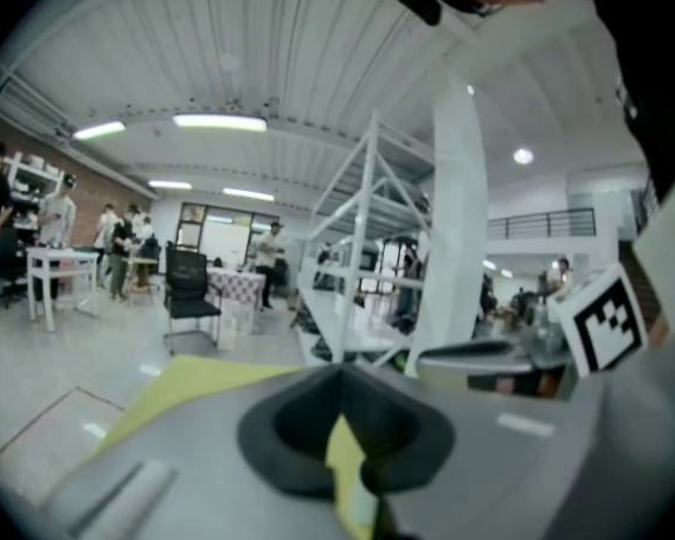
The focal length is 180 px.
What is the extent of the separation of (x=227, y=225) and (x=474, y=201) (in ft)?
16.366

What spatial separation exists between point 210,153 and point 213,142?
412mm

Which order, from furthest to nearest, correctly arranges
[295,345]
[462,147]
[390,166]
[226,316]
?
[226,316] → [295,345] → [390,166] → [462,147]

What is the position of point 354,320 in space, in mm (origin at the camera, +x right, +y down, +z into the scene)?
(141, 414, 1425)

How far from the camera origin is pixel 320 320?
1289 millimetres

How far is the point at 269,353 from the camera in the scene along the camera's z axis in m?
1.706

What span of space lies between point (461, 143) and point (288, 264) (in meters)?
4.677

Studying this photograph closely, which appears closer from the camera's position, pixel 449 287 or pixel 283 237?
pixel 449 287

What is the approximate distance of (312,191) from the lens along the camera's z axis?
3948 mm

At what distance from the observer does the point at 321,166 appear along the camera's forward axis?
3050 mm

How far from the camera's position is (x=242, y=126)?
1.585m

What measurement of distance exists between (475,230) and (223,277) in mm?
2394

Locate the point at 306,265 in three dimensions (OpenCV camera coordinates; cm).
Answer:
(-75.2, -10.1, 423.1)

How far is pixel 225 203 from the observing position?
4204 millimetres

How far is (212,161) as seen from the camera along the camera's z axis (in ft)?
9.563

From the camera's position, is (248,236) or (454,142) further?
(248,236)

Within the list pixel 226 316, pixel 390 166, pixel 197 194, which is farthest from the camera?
pixel 197 194

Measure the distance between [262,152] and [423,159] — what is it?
283.0 centimetres

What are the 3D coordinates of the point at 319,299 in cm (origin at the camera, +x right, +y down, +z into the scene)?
(-21.8, 34.5, 209.0)

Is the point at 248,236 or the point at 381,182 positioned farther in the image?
the point at 248,236

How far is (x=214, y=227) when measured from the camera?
4.064 metres

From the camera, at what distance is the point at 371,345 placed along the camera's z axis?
954 mm

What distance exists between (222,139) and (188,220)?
274.5cm
